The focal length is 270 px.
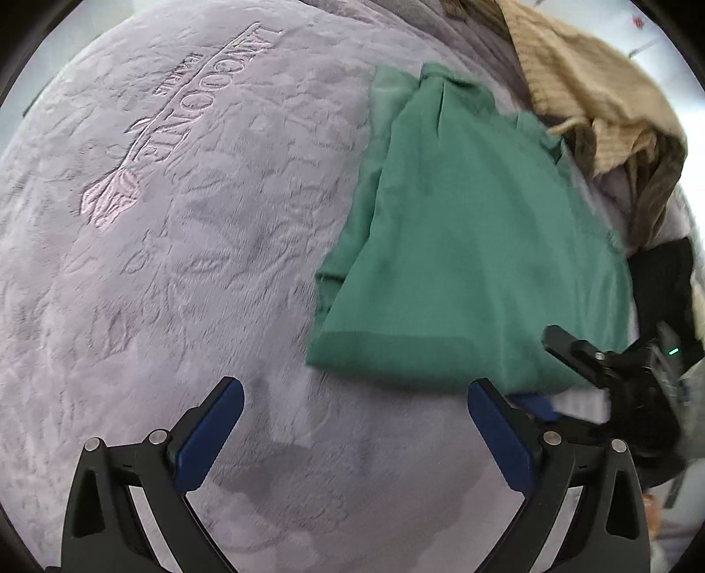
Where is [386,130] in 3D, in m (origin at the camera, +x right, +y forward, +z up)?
(0.025, 0.183, 0.134)

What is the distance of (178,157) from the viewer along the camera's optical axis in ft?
0.429

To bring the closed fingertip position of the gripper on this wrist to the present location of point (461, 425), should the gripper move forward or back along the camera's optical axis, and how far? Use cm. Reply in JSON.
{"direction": "forward", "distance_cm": 3.7}

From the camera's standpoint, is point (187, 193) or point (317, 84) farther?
point (317, 84)

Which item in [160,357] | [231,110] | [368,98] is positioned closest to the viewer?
[160,357]

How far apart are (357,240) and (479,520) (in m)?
0.255

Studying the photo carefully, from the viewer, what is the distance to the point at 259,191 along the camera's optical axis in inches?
5.82

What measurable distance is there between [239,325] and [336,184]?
10.5cm

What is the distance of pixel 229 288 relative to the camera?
0.135 meters

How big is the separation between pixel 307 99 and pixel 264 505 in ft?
0.936

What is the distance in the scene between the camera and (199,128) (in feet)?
0.453

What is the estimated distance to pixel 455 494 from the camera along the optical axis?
160mm

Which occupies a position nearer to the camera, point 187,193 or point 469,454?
point 187,193

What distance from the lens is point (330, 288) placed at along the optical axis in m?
0.151

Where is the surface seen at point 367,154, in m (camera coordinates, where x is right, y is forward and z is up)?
(0.010, 0.177, 0.106)

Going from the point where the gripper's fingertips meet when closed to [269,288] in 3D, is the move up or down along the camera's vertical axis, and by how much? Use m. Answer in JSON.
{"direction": "up", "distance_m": 0.042}

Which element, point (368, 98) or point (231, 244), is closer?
point (231, 244)

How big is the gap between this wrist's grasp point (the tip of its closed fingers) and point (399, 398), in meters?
0.046

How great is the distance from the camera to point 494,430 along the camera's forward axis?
7.9cm

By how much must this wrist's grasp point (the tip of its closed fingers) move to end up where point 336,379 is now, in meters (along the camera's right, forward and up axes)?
(-0.010, 0.019, -0.009)

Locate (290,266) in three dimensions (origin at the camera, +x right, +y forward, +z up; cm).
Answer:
(-3.5, 14.8, 1.9)

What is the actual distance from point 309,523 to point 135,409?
4.94 inches

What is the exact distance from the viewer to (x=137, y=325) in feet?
0.379

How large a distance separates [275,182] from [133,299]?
0.110 meters

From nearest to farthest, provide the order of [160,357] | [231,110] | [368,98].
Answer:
1. [160,357]
2. [231,110]
3. [368,98]

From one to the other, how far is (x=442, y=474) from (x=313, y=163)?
0.233 m

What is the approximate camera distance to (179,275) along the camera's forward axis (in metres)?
0.126
